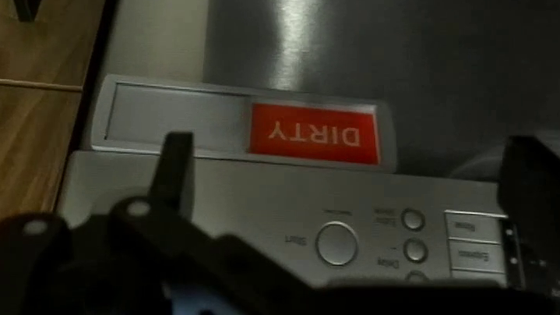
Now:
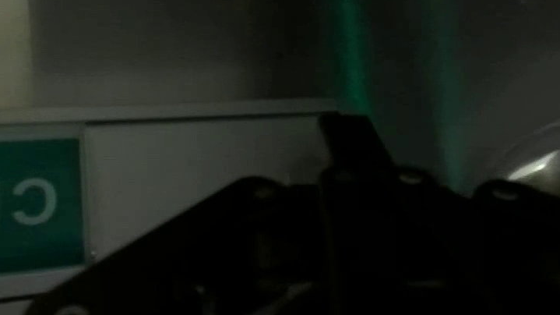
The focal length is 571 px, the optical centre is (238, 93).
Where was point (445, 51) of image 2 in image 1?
[454, 83]
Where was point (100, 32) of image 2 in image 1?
[258, 55]
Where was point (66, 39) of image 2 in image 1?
[242, 57]
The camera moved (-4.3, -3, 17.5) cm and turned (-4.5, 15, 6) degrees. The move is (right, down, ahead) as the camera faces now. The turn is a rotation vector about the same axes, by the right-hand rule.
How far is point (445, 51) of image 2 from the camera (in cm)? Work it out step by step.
In image 1: (454, 83)
Lens distortion: small
With the camera's turn undone = (454, 83) rotated by (4.5, -15, -6) degrees = (292, 26)
Disparity in x = 292 - 445 = -153 px
Pixels from centre = 292 - 238 = 54 px
Depth = (focal length * move right - pixels from centre * move ahead) / disparity = (571 * (-4.3) - 54 * 17.5) / (-153) = (-2455.3 - 945) / (-153) = -3400.3 / (-153) = 22.2 cm
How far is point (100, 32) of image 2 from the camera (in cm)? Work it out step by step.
In image 1: (258, 55)
Lens distortion: small
With the camera's turn undone = (258, 55) rotated by (4.5, -15, -6) degrees = (99, 14)
Disparity in y = 14 - 32 = -18 px
Pixels from centre = 14 - 93 = -79 px
Depth = (focal length * move down - pixels from centre * move ahead) / disparity = (571 * (-3) - (-79) * 17.5) / (-18) = (-1713 - (-1382.5)) / (-18) = -330.5 / (-18) = 18.4 cm
